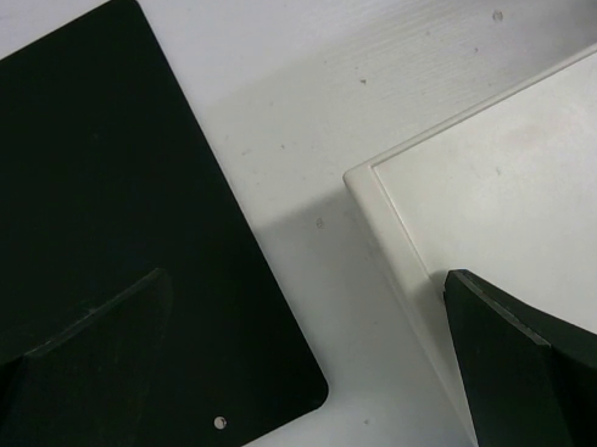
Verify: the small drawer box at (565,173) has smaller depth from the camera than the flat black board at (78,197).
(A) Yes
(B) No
(A) Yes

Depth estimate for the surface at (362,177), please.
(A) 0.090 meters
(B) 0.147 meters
(B) 0.147 meters

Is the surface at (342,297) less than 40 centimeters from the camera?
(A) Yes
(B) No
(A) Yes

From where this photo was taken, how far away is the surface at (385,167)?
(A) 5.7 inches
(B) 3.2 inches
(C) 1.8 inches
(A) 5.7 inches

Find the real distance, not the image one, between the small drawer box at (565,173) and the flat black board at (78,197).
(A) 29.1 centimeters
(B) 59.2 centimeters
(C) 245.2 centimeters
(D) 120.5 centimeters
(A) 29.1 centimeters

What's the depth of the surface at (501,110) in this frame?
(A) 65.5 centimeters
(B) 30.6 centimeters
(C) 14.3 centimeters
(C) 14.3 centimeters

